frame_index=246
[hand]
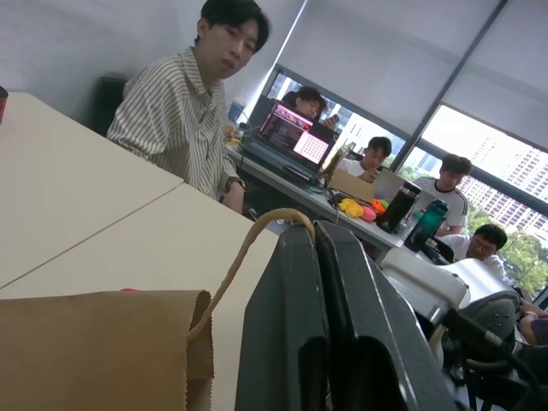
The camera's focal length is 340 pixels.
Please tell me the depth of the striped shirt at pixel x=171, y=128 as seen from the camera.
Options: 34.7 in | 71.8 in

34.7 in

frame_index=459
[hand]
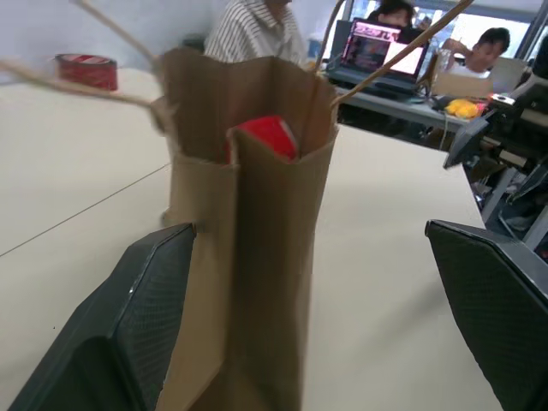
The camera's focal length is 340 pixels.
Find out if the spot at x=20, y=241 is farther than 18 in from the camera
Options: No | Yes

No

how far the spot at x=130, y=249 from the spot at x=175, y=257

0.4 in

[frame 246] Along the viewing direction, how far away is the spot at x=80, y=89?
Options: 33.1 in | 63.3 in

33.1 in

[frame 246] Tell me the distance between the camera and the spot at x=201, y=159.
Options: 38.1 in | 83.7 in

38.1 in

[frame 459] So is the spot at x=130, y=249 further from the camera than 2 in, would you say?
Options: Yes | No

Yes

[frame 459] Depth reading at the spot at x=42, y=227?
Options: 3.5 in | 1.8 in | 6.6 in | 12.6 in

12.6 in

